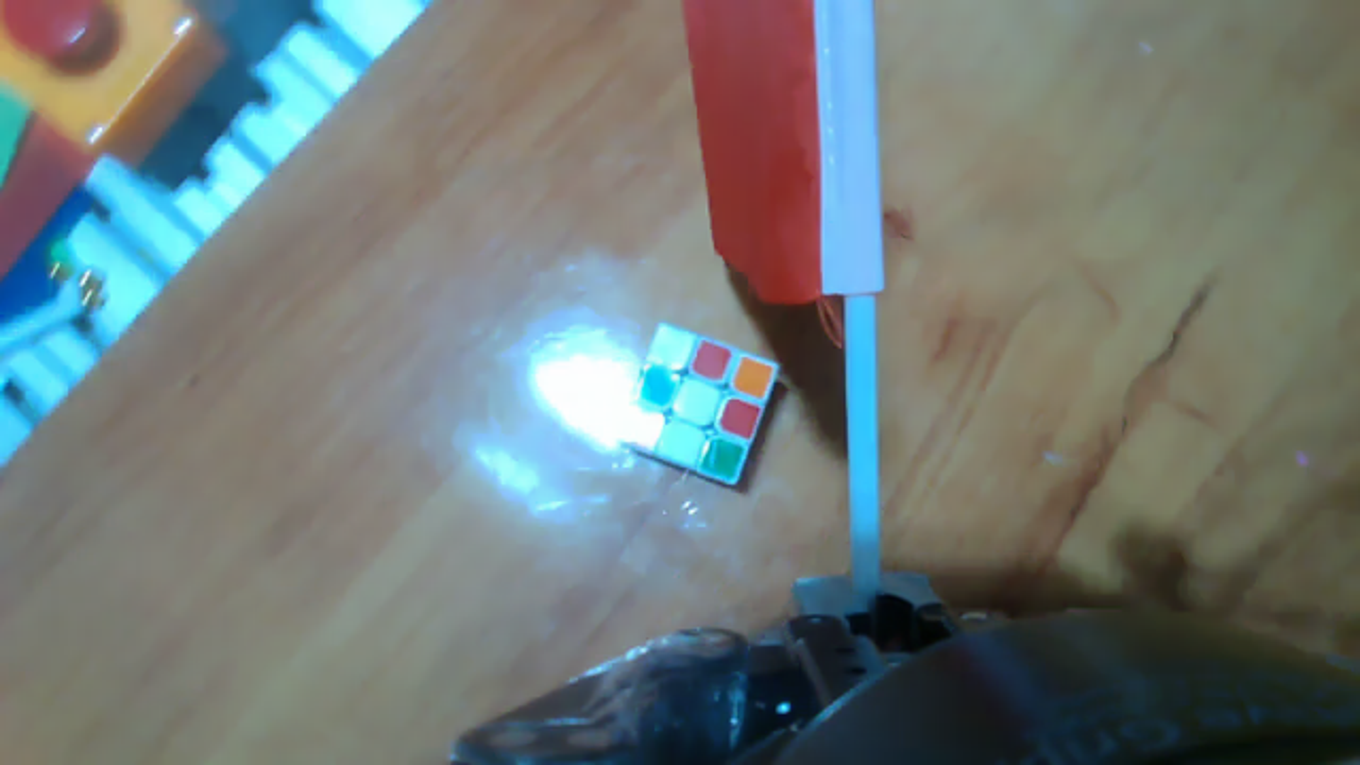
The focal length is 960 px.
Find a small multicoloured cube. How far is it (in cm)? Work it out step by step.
Location: (706, 383)
Edge pixels: (676, 463), (721, 342)
Apparent size = sqrt((721 - 676)**2 + (463 - 342)**2) = 129 px
True size ~ 5.7 cm
Distance = focal length * true size / apparent size = 960 * 5.7 / 129 = 42.4 cm
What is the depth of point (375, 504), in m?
0.456
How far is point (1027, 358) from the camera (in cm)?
46.5
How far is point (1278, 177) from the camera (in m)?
0.475
